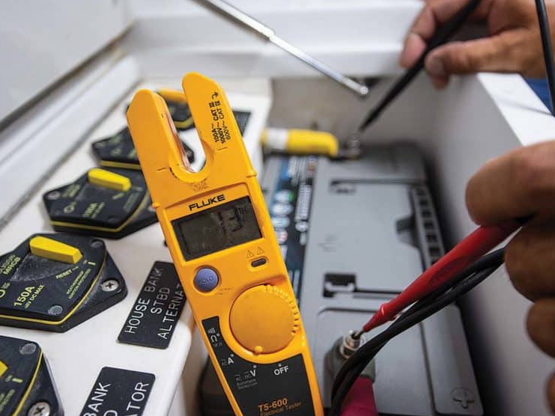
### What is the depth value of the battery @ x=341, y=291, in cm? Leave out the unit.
36.0

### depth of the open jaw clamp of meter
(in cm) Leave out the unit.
26.0

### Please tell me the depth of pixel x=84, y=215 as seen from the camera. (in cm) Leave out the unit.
31.1

